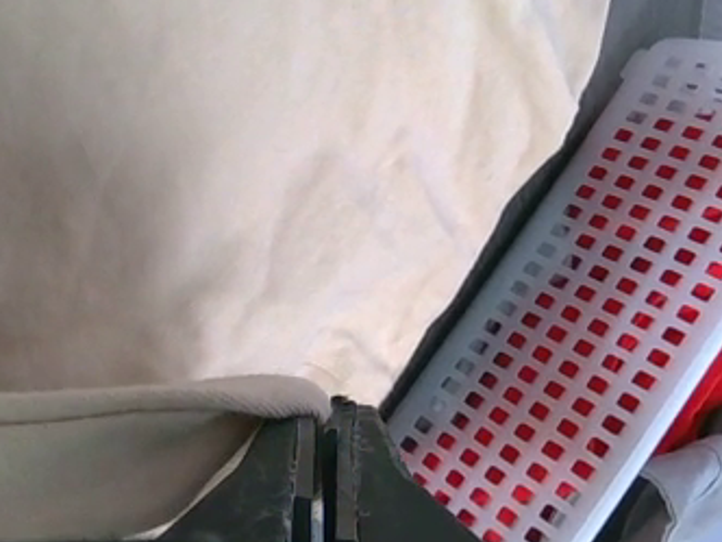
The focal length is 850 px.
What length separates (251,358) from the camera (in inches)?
10.28

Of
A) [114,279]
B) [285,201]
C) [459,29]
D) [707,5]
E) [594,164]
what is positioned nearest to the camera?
[114,279]

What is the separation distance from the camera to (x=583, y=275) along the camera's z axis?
36.2cm

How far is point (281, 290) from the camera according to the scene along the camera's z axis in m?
0.254

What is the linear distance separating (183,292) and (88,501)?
8.0 centimetres

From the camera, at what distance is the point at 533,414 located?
0.344 m

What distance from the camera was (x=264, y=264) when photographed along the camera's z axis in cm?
24.1

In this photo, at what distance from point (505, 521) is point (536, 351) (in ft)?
0.235

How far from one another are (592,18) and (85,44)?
0.192 meters

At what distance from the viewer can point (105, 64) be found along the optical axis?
165 mm

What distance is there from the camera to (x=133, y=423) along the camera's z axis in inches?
5.58

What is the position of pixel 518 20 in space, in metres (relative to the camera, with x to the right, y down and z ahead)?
(0.048, -0.076, 0.266)

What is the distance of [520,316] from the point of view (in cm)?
36.9

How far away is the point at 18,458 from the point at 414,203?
16.4 centimetres

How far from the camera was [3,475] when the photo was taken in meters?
0.141

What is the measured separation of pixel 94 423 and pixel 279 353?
13.2 cm

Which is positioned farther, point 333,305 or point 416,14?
point 333,305

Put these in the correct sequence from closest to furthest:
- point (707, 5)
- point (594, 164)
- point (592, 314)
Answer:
1. point (592, 314)
2. point (594, 164)
3. point (707, 5)

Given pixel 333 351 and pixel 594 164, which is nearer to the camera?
pixel 333 351

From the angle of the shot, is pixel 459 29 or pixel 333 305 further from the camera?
pixel 333 305

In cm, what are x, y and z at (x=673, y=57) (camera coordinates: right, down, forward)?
(14.2, -9.7, 39.5)

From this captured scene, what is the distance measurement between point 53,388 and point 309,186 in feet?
0.288

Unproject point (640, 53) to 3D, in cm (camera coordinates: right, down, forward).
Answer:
(13.2, -10.2, 40.8)
